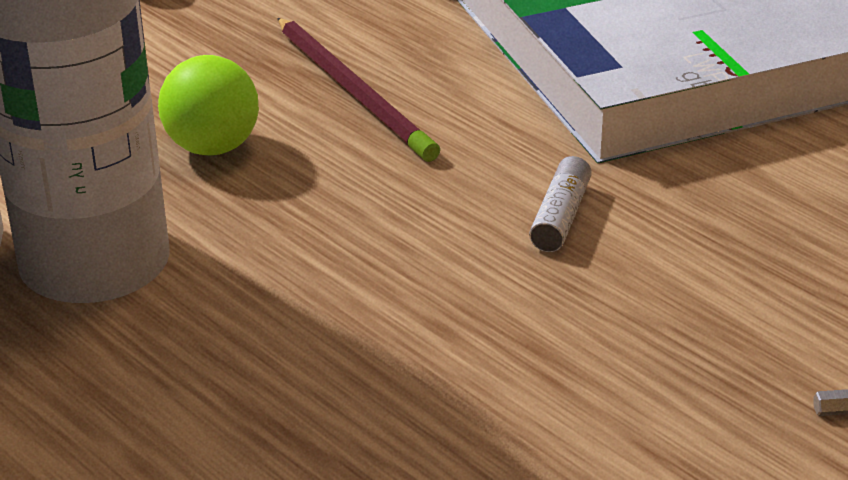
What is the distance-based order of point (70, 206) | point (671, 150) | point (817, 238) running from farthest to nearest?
point (671, 150), point (817, 238), point (70, 206)

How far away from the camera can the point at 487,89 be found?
30.94 inches

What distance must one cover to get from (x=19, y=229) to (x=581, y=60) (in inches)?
10.00

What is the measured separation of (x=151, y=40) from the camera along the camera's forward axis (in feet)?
2.708

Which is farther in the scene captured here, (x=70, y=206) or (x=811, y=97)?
(x=811, y=97)

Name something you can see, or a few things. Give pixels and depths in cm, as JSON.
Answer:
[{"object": "battery", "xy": [560, 204], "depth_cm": 68.8}, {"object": "pencil", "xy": [361, 91], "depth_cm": 77.1}]

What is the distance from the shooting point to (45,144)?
2.031ft

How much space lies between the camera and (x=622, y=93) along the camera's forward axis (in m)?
0.728

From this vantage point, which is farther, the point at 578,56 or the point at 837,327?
the point at 578,56

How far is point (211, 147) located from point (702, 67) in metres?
0.214

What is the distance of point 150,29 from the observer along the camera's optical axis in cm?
83.4

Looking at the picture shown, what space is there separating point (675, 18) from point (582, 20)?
0.139ft

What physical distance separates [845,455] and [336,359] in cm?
18.5

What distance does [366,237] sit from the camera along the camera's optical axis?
2.280ft

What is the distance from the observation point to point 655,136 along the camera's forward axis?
0.742 meters

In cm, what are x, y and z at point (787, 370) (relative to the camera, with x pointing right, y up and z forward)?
(13.2, -4.8, 62.6)

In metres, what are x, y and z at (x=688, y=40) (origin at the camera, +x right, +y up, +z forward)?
(0.117, 0.089, 0.764)

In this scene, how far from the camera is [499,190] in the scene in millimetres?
721
